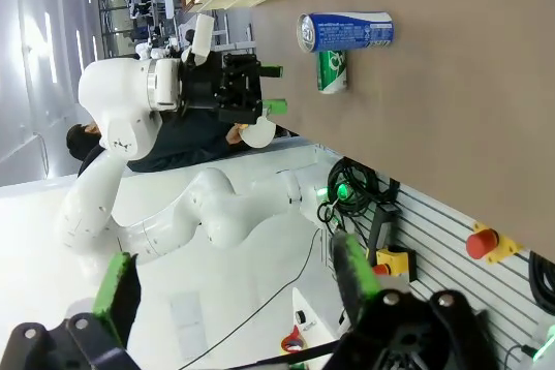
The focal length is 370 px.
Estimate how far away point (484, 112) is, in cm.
35.7
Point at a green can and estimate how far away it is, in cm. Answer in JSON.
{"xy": [333, 65], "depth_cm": 61.2}
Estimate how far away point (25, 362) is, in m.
0.075
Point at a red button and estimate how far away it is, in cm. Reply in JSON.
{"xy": [484, 241], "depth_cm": 42.2}
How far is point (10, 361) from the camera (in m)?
0.074
